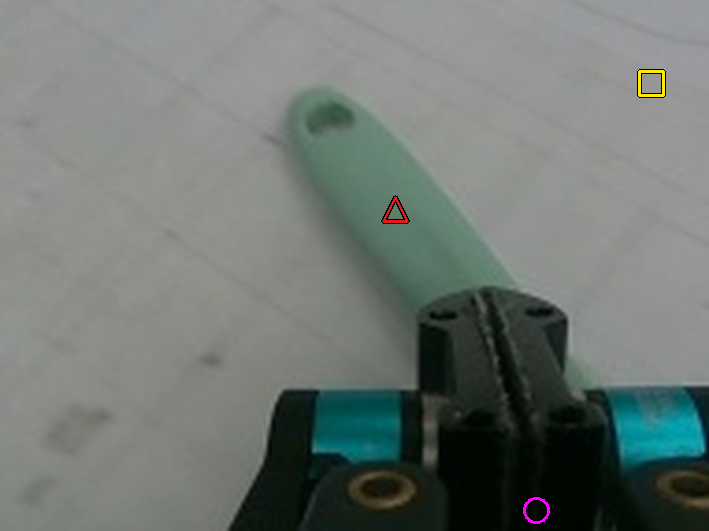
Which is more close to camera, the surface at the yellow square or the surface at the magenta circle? the surface at the magenta circle
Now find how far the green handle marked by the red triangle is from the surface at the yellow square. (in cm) 5.2 centimeters
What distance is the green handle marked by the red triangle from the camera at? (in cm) 12.6 centimeters
